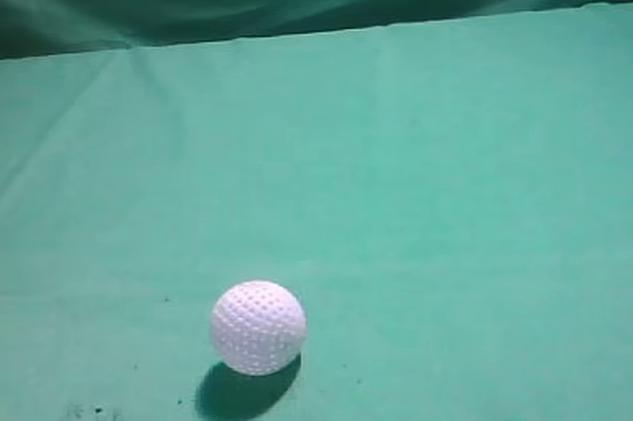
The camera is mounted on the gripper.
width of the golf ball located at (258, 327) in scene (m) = 0.040
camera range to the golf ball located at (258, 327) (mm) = 325
